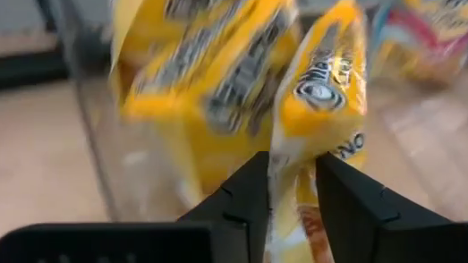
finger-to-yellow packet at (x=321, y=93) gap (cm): 3.2
